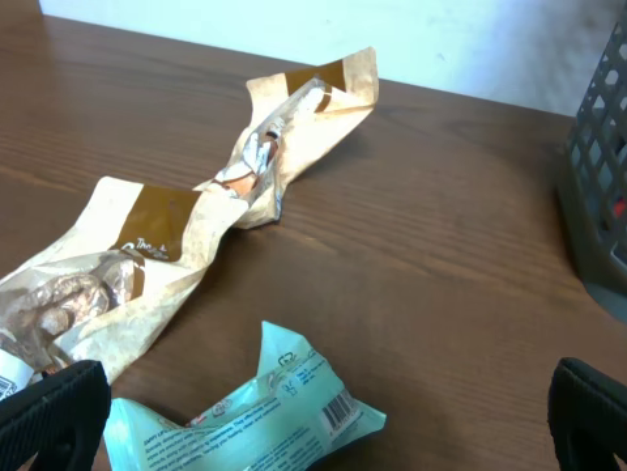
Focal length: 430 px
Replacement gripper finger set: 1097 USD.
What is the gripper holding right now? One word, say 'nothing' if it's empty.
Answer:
Nothing
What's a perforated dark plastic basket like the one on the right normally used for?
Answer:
Holding or storing small items
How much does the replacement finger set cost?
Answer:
1097 USD
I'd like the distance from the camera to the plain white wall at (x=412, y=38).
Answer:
~55.3 cm.
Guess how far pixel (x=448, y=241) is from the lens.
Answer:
~35.3 cm.
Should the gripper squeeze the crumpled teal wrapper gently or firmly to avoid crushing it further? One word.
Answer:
Gently
